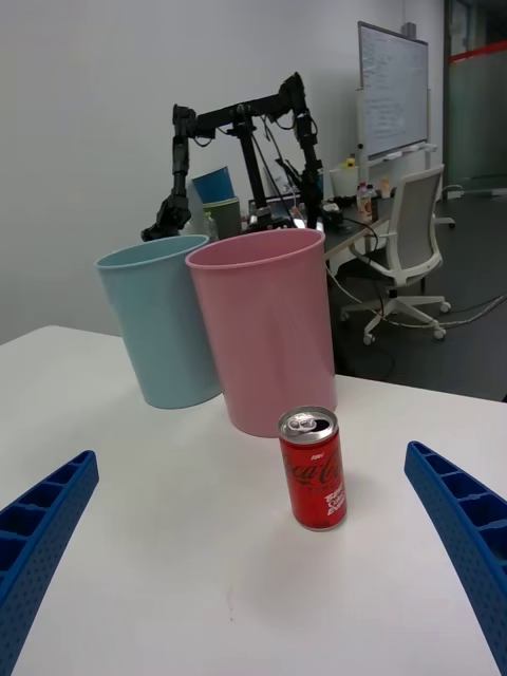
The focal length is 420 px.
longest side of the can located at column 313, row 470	0.113 m.
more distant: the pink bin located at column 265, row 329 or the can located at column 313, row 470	The pink bin.
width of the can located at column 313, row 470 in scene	0.049 m.
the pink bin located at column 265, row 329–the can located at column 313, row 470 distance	0.162 m.
